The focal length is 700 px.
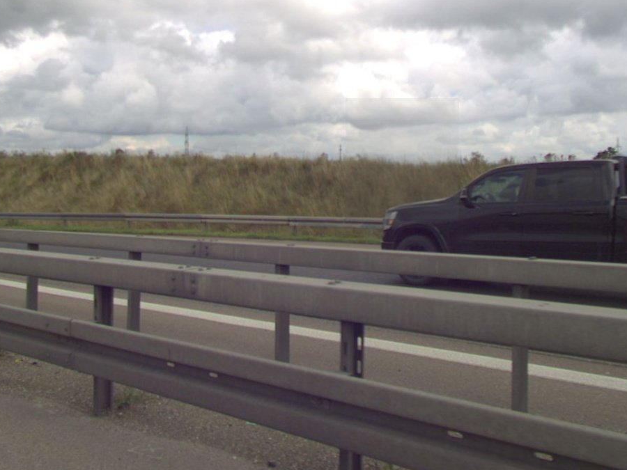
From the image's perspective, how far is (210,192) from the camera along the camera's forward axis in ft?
142

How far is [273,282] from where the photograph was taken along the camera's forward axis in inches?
466

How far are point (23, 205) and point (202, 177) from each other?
51.2 ft

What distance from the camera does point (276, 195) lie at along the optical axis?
40.4 metres

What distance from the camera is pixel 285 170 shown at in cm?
4228

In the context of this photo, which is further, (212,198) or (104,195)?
(104,195)

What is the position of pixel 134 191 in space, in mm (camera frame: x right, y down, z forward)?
(-12364, -2914, 46800)

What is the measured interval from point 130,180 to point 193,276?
37274 millimetres

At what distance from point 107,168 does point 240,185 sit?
1497 centimetres

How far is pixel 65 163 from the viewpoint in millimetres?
54423

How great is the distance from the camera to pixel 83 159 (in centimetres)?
5422

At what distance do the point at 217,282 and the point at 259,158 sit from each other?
105 ft

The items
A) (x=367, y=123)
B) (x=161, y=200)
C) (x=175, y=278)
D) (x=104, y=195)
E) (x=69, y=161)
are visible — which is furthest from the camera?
(x=69, y=161)

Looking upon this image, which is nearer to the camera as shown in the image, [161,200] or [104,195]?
[161,200]

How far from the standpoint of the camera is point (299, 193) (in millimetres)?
40047

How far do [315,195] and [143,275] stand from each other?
26608 millimetres

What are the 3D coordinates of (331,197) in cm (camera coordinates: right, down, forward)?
(92, -202, 3814)

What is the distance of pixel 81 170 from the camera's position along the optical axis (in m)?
52.6

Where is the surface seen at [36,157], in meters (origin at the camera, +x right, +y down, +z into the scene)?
(-24.56, -6.60, 59.73)

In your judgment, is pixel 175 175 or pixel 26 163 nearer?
pixel 175 175

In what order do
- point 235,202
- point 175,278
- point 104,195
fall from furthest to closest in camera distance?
point 104,195 > point 235,202 > point 175,278

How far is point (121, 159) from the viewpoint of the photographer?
53794 mm

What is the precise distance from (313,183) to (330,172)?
4.04 ft
